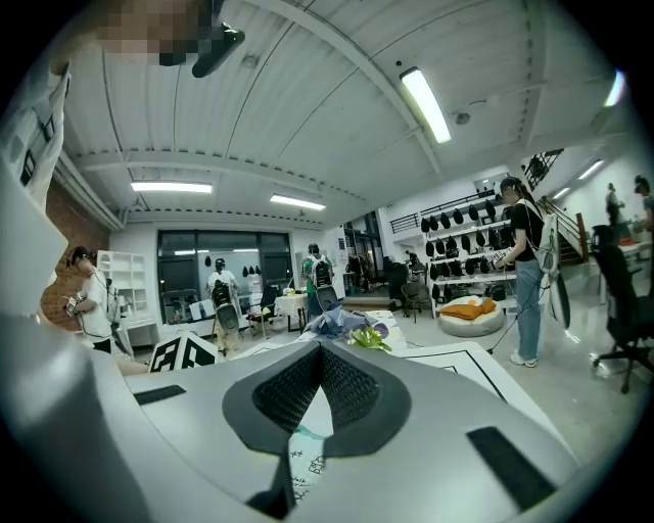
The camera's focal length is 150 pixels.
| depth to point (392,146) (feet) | 6.2 |
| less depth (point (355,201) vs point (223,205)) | point (223,205) |
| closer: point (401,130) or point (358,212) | point (401,130) |
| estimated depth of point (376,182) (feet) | 9.5 |
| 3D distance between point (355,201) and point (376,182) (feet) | 2.3 |
